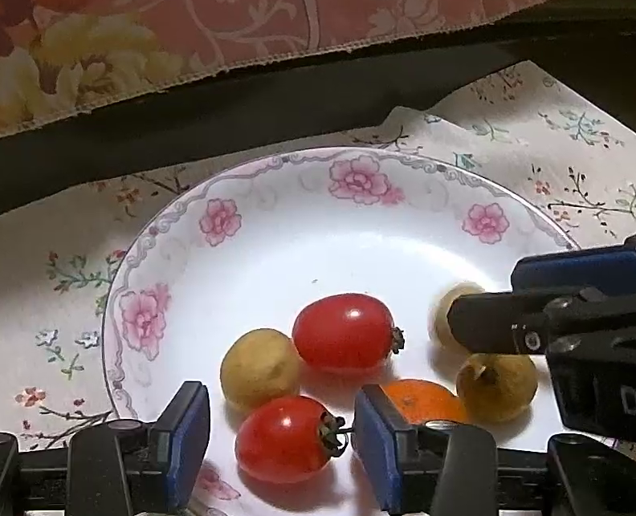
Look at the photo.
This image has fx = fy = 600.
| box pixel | Not in view |
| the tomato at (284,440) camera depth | 165 mm |
